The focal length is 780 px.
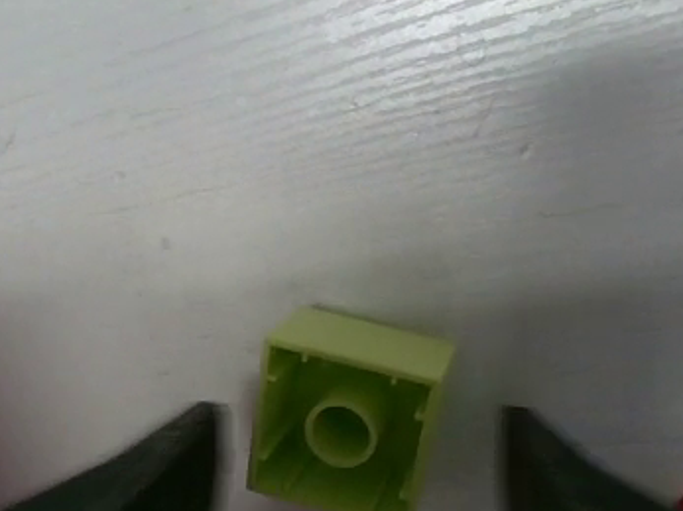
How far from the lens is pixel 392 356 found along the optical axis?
0.13m

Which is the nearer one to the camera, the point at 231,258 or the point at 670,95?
the point at 670,95

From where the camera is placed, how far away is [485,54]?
0.443 feet

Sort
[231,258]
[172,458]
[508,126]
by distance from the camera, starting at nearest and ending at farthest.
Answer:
1. [172,458]
2. [508,126]
3. [231,258]

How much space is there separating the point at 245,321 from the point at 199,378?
0.02m

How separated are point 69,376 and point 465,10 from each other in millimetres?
115

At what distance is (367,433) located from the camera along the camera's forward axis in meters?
0.14

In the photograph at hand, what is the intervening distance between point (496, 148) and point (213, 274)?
0.203ft

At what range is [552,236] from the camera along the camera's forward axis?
5.43 inches

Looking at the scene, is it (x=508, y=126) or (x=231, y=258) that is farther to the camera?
(x=231, y=258)

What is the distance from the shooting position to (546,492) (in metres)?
0.10

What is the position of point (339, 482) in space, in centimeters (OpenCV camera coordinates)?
(0.0, 4.2, 13.9)

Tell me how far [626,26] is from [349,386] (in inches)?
2.99

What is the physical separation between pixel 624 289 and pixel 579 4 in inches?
1.93

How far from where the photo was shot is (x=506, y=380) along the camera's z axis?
14.6 cm

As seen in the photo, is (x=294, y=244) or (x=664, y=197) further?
(x=294, y=244)

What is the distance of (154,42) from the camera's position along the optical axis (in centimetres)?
15.2

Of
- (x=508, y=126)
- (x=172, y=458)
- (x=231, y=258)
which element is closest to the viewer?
(x=172, y=458)

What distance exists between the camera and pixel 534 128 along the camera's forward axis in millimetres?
135

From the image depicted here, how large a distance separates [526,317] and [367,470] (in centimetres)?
4.1

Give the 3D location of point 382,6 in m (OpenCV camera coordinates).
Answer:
(0.007, -0.043, 0.138)

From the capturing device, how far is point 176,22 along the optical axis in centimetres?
15.0

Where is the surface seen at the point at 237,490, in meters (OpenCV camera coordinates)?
(-0.023, 0.053, 0.170)
